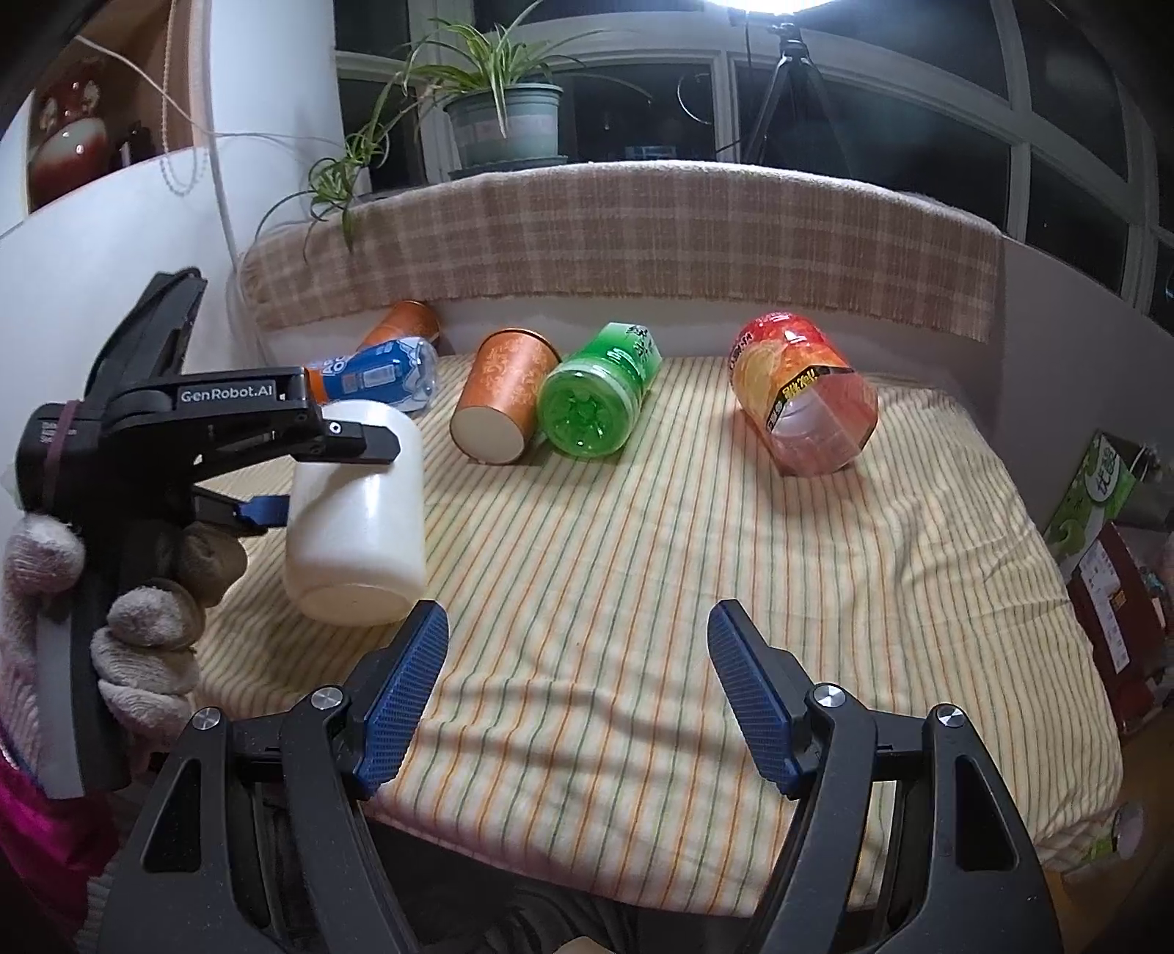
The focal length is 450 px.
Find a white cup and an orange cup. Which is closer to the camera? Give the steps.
White cup: at (356, 518), depth ≈ 17.3 cm
Orange cup: at (495, 419), depth ≈ 27.7 cm
Comparison: 17.3 < 27.7
Answer: white cup
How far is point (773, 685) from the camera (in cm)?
7.6
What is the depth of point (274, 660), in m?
0.186
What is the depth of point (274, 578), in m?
0.232
